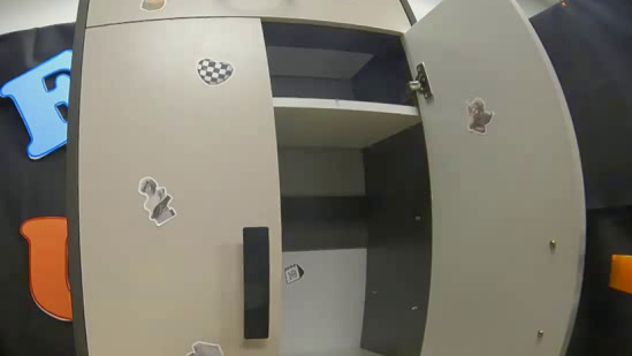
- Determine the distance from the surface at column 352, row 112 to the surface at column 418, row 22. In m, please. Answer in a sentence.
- The 3D distance between the surface at column 352, row 112 and the surface at column 418, row 22 comes to 0.209 meters.
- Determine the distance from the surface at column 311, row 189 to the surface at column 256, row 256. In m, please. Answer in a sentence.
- The 3D distance between the surface at column 311, row 189 and the surface at column 256, row 256 comes to 0.392 meters.
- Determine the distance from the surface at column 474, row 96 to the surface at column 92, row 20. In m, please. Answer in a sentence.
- The 3D distance between the surface at column 474, row 96 and the surface at column 92, row 20 comes to 0.511 meters.
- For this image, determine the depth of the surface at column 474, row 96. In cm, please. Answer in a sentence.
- The distance between the lens and the surface at column 474, row 96 is 41.7 centimeters.
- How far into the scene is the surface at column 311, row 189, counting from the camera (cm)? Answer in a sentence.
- From where the picture was taken, the surface at column 311, row 189 is about 77.8 centimeters away.
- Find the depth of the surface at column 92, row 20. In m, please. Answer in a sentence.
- From the viewpoint of this photo, the surface at column 92, row 20 is 0.405 meters away.
